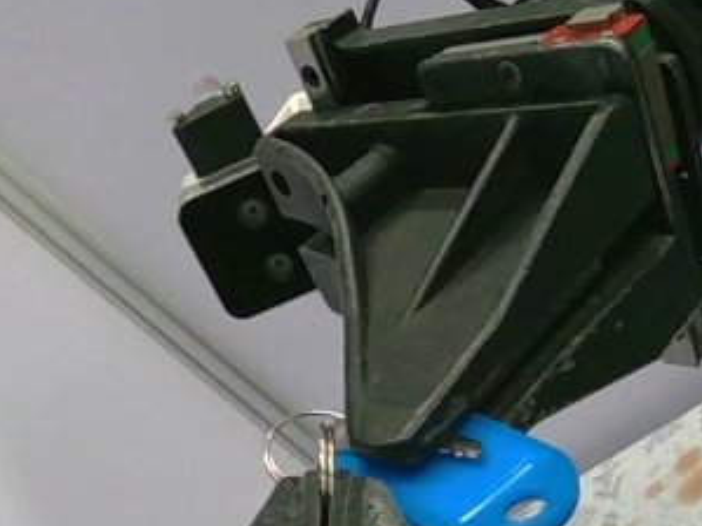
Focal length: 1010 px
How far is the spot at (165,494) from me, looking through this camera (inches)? I'd estimate 37.5 inches.
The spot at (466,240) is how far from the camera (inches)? Its depth is about 7.2 inches.
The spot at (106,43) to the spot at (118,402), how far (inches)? My estimate is 13.3 inches.
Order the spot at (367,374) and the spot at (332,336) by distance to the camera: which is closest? Pretty sure it's the spot at (367,374).
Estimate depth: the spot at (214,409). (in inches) Close to 41.3 inches.
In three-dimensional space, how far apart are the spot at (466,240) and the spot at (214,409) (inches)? Best guess: 35.2 inches.
